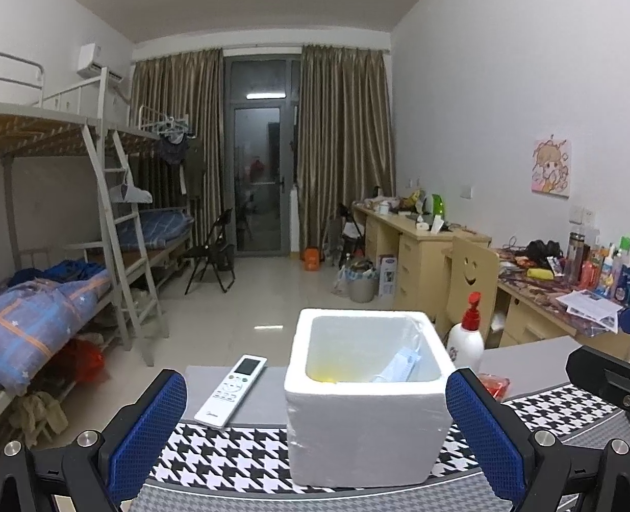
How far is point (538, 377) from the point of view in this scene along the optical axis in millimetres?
473

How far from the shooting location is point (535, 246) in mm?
1221

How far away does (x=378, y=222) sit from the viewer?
9.036ft

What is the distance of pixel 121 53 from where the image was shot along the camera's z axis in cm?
276.9

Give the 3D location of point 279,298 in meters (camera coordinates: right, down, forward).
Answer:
(-0.312, 0.378, 2.757)

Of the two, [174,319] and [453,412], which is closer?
[453,412]

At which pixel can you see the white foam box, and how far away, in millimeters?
[367, 401], 257 millimeters

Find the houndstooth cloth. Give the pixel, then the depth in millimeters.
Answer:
(313, 501), 280 millimeters

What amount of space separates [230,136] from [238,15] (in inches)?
62.85

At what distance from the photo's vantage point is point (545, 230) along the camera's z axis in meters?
1.373

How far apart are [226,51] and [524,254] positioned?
3895mm

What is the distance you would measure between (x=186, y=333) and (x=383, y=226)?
181.6 centimetres

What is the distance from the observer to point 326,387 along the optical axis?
0.265 metres

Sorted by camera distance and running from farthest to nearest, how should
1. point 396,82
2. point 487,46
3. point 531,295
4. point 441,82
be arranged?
1. point 396,82
2. point 441,82
3. point 487,46
4. point 531,295

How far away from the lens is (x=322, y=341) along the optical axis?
1.356 feet

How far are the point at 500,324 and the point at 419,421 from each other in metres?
1.061

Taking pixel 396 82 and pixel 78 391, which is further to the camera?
pixel 396 82

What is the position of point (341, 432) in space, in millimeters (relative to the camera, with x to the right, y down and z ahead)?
(26, 169, 269)

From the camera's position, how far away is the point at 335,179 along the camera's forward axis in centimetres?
374.2
